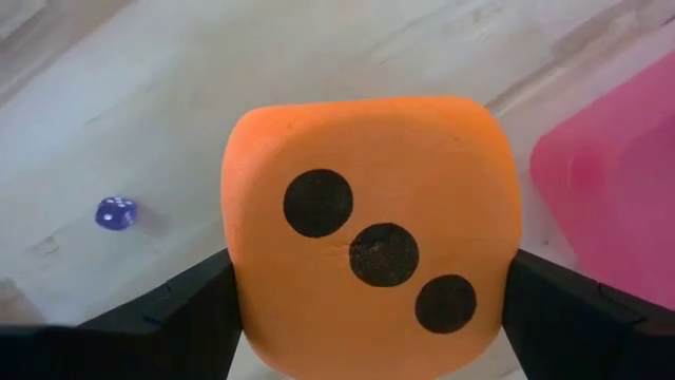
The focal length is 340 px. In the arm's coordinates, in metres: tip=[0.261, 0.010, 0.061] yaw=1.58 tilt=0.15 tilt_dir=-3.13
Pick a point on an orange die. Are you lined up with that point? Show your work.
Orange die: pixel (371, 200)
Spot straight below the gripper: (372, 252)
Offset right in the image ≈ -0.003 m
Offset up in the image ≈ 0.023 m
Image right, in the arm's axes = (cos(yaw), sin(yaw)) = (cos(1.58), sin(1.58)) = (-0.009, 1.000)
Image up, in the arm's axes = (-sin(yaw), cos(yaw)) = (-1.000, -0.009)
Move = offset right × image right + offset up × image up = -0.003 × (-0.009, 1.000) + 0.023 × (-1.000, -0.009) = (-0.023, -0.003) m
Target = tip + move = (0.261, 0.010) + (-0.023, -0.003) = (0.238, 0.007) m
Distance to move = √((-0.023)² + (-0.003)²) = 0.023 m
Lined up (within 0.02 m)? 0.023 ≥ 0.02, so no
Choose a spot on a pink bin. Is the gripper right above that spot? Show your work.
Pink bin: pixel (603, 158)
Spot straight below the gripper: (372, 252)
Offset right in the image ≈ 0.130 m
Offset up in the image ≈ 0.022 m
Image right, in the arm's axes = (cos(yaw), sin(yaw)) = (cos(1.58), sin(1.58)) = (-0.009, 1.000)
Image up, in the arm's axes = (-sin(yaw), cos(yaw)) = (-1.000, -0.009)
Move = offset right × image right + offset up × image up = 0.130 × (-0.009, 1.000) + 0.022 × (-1.000, -0.009) = (-0.023, 0.130) m
Target = tip + move = (0.261, 0.010) + (-0.023, 0.130) = (0.238, 0.140) m
Distance to move = √((-0.023)² + 0.130²) = 0.132 m
Lined up (within 0.02 m)? 0.132 ≥ 0.02, so no
